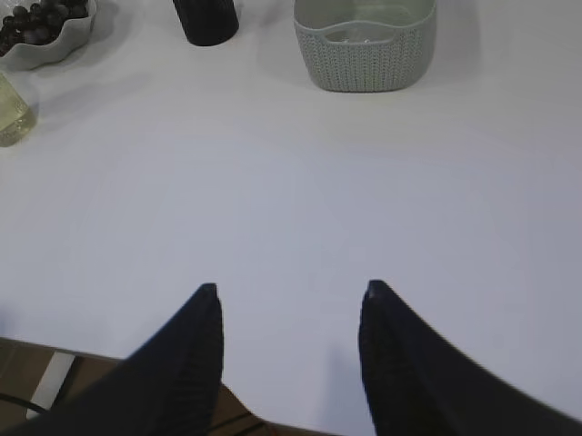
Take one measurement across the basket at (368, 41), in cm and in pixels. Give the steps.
Real size ~ 14.9 cm
Edge pixels: (299, 46), (434, 46)
Size in pixels = 434 - 299 = 135 px
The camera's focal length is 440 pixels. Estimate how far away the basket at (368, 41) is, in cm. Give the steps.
Depth = focal length * real size / size in pixels = 440 * 14.9 / 135 = 48.6 cm
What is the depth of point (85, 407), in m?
0.067
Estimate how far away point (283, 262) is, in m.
0.403
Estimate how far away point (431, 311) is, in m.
0.357
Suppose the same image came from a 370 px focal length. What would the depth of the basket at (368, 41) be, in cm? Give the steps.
Depth = focal length * real size / size in pixels = 370 * 14.9 / 135 = 40.8 cm
